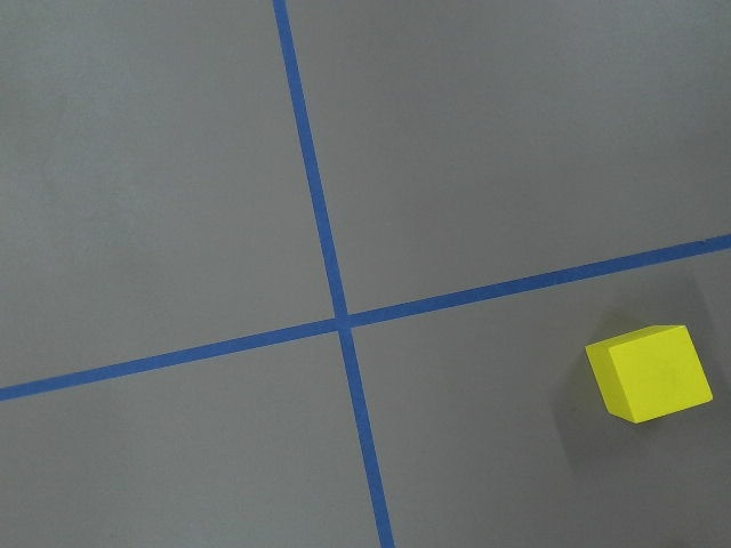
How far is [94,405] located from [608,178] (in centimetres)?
43.0

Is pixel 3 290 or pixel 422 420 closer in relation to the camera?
pixel 422 420

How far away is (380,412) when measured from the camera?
1.295 ft

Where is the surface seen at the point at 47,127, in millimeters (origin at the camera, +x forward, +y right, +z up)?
(440, -265, 124)

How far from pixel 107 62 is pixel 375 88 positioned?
225 millimetres

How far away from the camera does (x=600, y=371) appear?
1.207 ft

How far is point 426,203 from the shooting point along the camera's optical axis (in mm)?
405

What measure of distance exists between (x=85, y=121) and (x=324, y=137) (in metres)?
0.201

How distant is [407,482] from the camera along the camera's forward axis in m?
0.389

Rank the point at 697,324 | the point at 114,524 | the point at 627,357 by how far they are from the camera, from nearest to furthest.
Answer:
the point at 627,357 < the point at 697,324 < the point at 114,524

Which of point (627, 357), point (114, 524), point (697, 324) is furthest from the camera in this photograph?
point (114, 524)

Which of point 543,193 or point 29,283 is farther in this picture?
point 29,283

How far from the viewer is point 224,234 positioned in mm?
417

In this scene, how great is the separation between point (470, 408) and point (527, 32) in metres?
0.290

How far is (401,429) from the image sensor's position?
392 millimetres

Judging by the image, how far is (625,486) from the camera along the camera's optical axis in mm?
375

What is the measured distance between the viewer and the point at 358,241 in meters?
0.407

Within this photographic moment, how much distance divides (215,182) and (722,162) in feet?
1.256

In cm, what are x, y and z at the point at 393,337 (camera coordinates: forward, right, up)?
(39.8, 2.1, -4.6)

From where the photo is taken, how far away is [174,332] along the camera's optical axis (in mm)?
415

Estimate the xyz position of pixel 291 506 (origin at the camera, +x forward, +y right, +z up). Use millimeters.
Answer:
(395, -55, -171)

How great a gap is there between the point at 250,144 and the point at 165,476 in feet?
0.874
